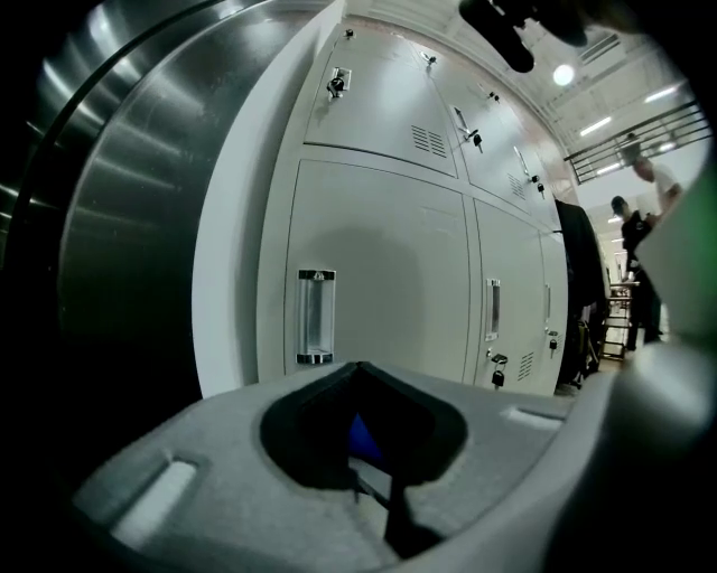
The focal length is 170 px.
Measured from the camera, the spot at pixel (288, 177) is 0.18m away.
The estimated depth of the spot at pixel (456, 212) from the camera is 0.24m.
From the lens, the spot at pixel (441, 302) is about 0.22m away.
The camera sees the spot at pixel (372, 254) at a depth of 0.20m.
